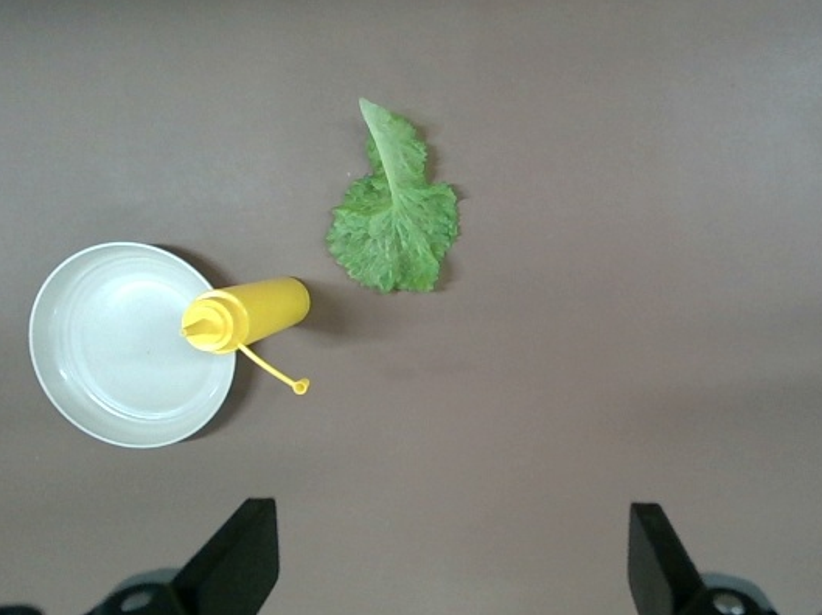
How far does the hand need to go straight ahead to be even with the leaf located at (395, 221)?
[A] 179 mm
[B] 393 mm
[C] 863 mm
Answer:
B
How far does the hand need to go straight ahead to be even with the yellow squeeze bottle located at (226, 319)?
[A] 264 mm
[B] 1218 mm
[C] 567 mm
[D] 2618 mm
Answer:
A
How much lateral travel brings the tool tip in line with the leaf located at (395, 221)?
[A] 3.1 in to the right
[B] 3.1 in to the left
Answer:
B
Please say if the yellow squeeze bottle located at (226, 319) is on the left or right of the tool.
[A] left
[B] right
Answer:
A
